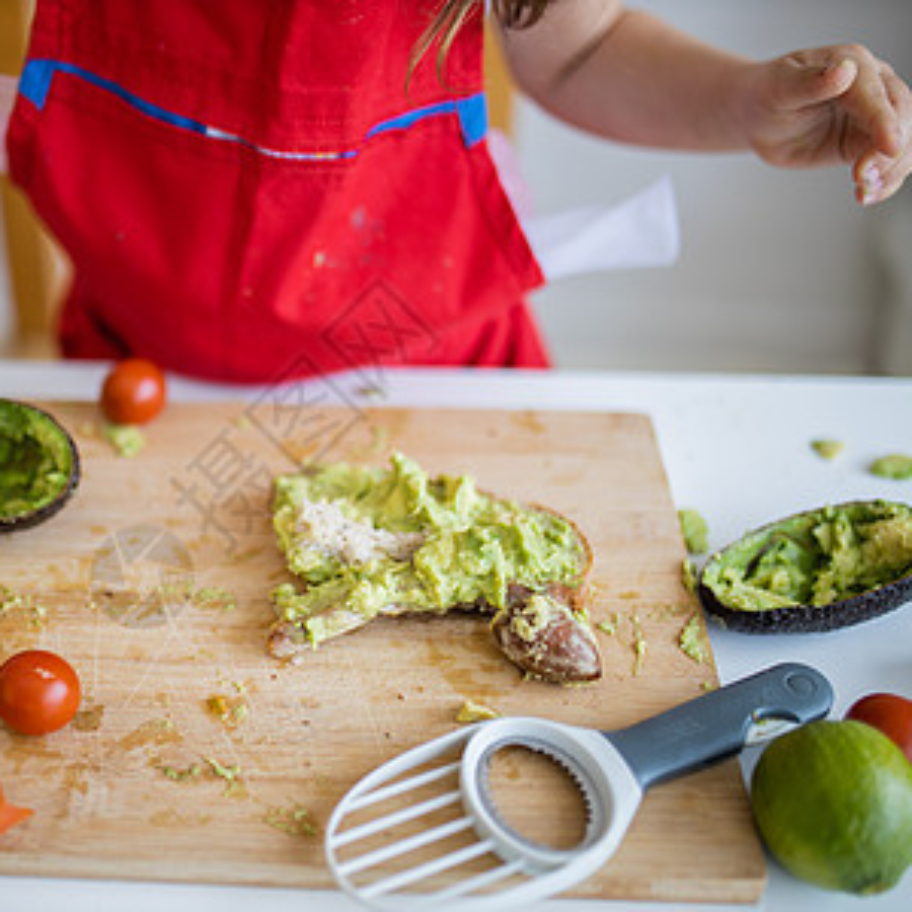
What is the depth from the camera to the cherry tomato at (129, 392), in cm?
62.4
